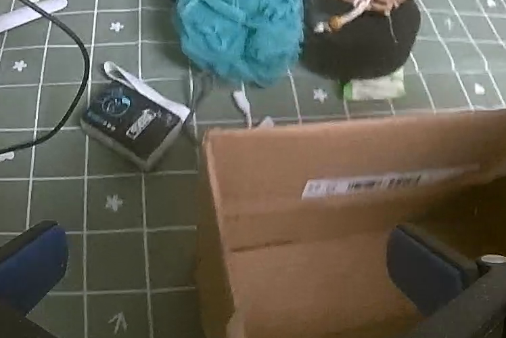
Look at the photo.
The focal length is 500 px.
the on-screen vertical direction for getting the cardboard box seen at 298,208 to the black tissue packet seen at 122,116 is up
The cardboard box seen at 298,208 is placed, relative to the black tissue packet, to the right in this shot.
